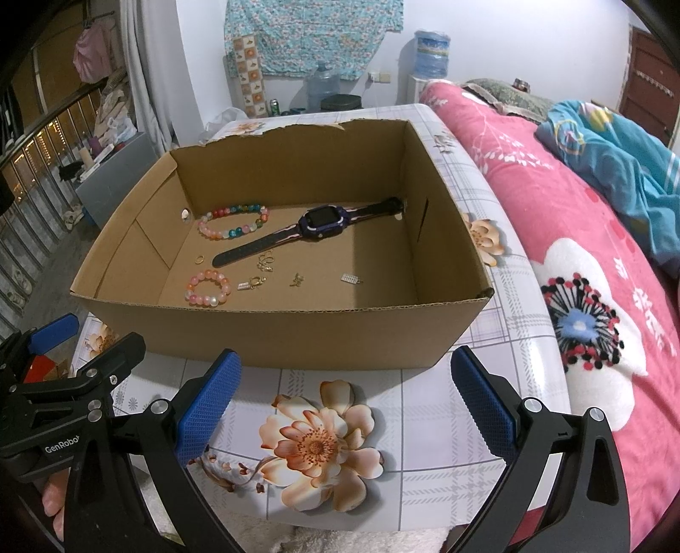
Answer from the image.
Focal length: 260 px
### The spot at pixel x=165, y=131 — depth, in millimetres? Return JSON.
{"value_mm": 1296}

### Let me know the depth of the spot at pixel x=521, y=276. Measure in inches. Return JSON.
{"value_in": 8.9}

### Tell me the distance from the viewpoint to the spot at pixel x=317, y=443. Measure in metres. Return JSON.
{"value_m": 0.168}

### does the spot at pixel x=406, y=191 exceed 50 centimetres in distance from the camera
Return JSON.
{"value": false}

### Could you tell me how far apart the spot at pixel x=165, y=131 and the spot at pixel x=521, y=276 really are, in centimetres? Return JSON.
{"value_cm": 210.7}

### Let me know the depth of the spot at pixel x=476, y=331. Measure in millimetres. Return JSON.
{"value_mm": 207}

